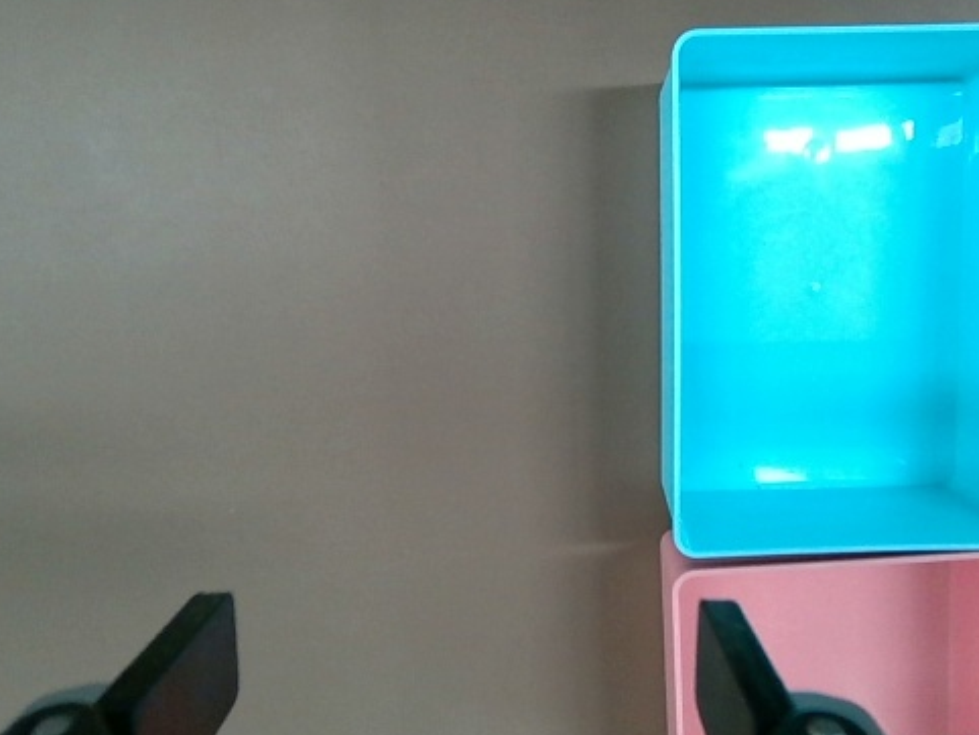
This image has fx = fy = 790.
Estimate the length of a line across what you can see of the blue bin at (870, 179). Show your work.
Actual size ~ 32.0 cm
Edges: (870, 28), (872, 552)
Size in pixels = sqrt((872 - 870)**2 + (552 - 28)**2) = 524 px
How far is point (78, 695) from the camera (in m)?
0.605
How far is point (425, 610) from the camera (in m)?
0.601
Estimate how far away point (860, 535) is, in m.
0.504
